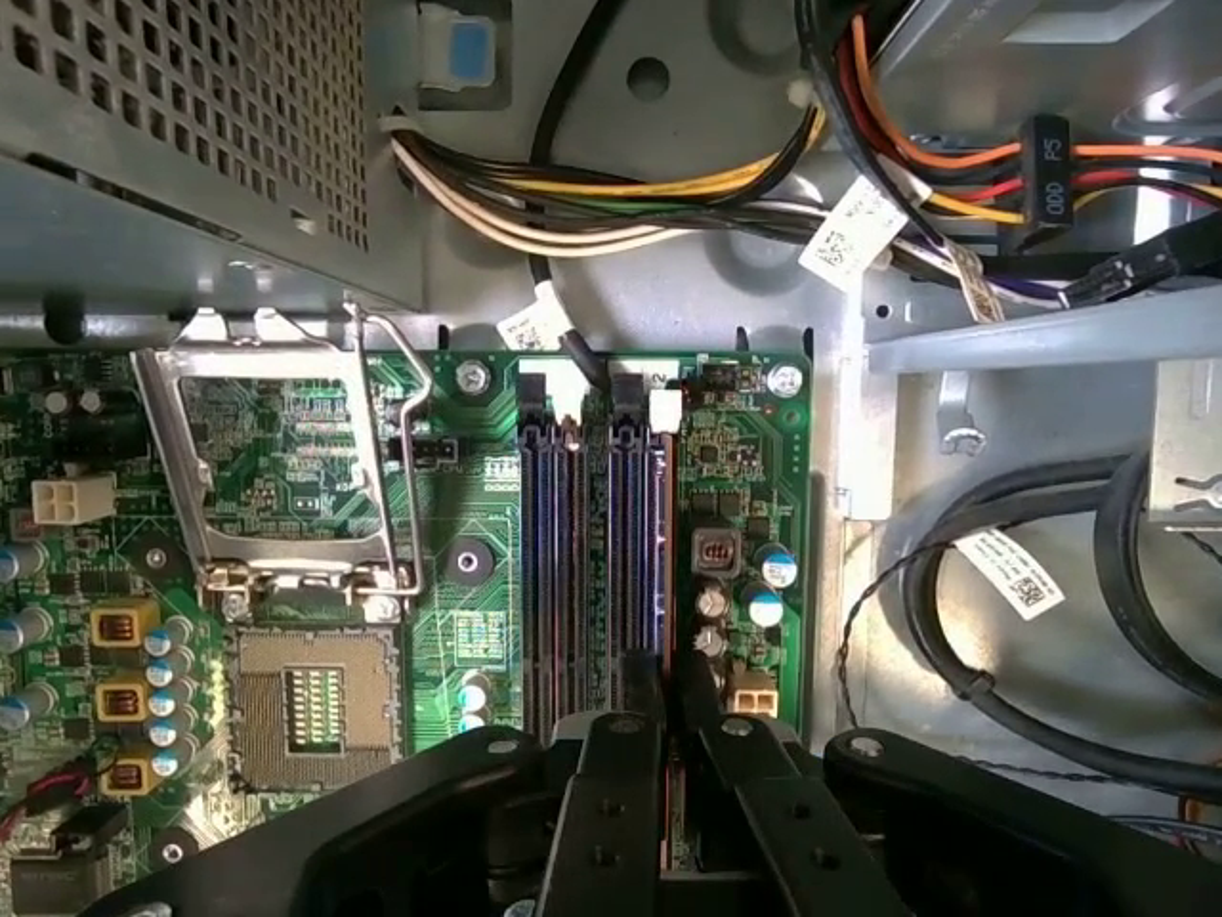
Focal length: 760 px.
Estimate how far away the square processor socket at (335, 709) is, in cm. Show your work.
True size ~ 4.0 cm
Endpoints: (231, 709), (398, 709)
Size in pixels = 398 - 231 = 167 px
Distance = focal length * true size / size in pixels = 760 * 4.0 / 167 = 18.2 cm
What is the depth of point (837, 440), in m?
0.184
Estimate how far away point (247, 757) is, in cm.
18.2
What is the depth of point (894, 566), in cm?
18.5
